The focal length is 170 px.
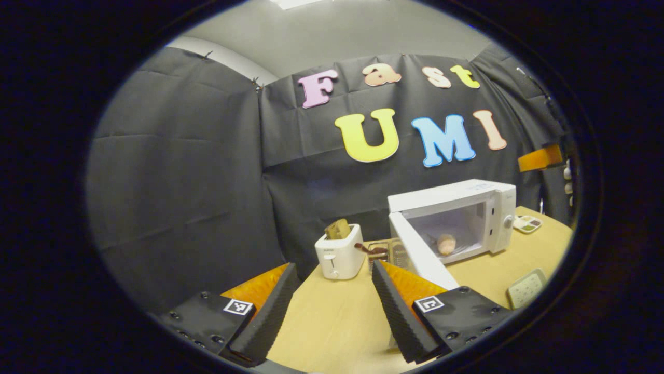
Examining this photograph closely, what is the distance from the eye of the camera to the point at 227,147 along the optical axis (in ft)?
2.332

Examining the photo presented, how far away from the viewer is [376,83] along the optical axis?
2.738 feet

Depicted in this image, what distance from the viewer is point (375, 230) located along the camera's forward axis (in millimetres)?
832

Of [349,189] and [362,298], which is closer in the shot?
[362,298]

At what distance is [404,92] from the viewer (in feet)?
2.570

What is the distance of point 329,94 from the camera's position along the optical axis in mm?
912

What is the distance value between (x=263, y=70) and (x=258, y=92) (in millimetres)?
1455

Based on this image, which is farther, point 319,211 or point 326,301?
point 319,211

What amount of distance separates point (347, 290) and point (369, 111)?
0.990 m

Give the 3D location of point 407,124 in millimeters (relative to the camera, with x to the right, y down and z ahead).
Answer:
(427, -414, 791)

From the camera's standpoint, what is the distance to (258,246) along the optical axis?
762mm

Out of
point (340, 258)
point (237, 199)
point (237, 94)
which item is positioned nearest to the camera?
point (340, 258)

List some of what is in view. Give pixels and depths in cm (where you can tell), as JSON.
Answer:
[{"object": "flat white keypad", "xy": [526, 287]}, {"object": "breaded food", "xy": [446, 243]}, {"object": "small wire rack", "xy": [386, 251]}, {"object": "white microwave", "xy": [467, 199], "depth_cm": 36.0}, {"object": "wooden table", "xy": [482, 270]}, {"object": "white toaster", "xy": [340, 254], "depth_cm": 49.7}]

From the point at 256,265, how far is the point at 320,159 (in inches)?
28.61

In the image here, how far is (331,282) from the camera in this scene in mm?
517

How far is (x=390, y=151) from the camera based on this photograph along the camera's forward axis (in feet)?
2.677

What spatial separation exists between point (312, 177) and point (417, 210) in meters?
0.605

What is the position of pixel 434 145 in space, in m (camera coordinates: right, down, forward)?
(0.573, -0.279, 0.756)
